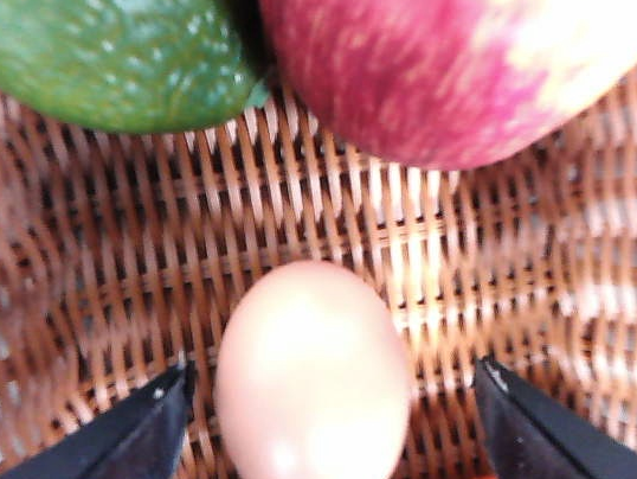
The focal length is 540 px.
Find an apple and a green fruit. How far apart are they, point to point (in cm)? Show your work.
Apple: pixel (456, 44), depth ≈ 7.2 cm
Green fruit: pixel (88, 39), depth ≈ 8.8 cm
Gap across the image ≈ 5.7 cm
Depth gap = 8.8 − 7.2 = 1.6 cm
Straight-line distance = √(gap across the image² + depth gap²) = √(5.7² + 1.6²) = 5.9 cm
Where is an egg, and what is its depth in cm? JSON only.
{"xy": [311, 389], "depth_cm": 10.7}
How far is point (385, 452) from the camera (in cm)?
11.6
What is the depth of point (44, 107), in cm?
9.7
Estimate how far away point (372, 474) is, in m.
0.116
